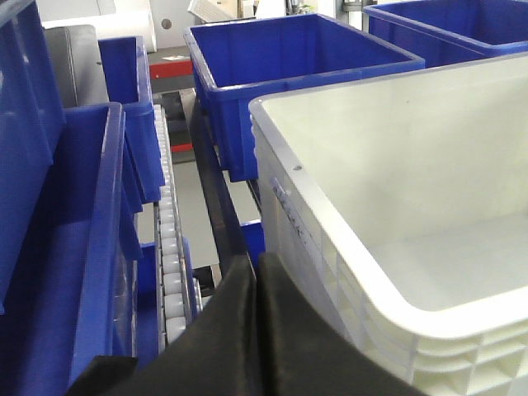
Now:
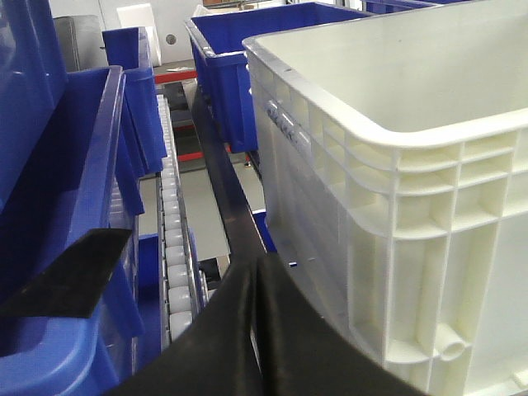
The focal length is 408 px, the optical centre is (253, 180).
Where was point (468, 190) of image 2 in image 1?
[485, 361]
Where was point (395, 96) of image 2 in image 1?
[401, 153]
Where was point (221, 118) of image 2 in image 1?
[221, 146]
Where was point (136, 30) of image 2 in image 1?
[133, 40]
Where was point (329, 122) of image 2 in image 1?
[344, 263]
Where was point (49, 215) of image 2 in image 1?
[45, 256]
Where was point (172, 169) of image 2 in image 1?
[170, 198]
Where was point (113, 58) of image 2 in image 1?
[109, 69]
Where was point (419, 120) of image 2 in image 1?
[423, 175]
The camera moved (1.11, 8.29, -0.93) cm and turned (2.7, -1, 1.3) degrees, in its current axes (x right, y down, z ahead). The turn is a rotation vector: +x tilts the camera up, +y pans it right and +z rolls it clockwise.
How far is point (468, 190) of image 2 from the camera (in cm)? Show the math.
In image 1: (485, 361)
Lens distortion: small
With the camera's turn undone = (485, 361) rotated by (-2.7, 1, -1.3) degrees = (504, 381)
Parallax in y = 381 - 190 = 191 px
Pixels from centre = 381 - 180 = 201 px
Depth = (focal length * move down - pixels from centre * move ahead) / parallax = (408 * 8.29 - 201 * (-0.93)) / 191 = (3382.32 - (-186.93)) / 191 = 3569.25 / 191 = 18.7 cm
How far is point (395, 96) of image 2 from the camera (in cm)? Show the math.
In image 1: (401, 153)
Lens distortion: small
With the camera's turn undone = (401, 153) rotated by (-2.7, 1, -1.3) degrees = (408, 169)
Parallax in y = 169 - 96 = 73 px
Pixels from centre = 169 - 180 = -11 px
Depth = (focal length * move down - pixels from centre * move ahead) / parallax = (408 * 8.29 - (-11) * (-0.93)) / 73 = (3382.32 - 10.23) / 73 = 3372.09 / 73 = 46.2 cm
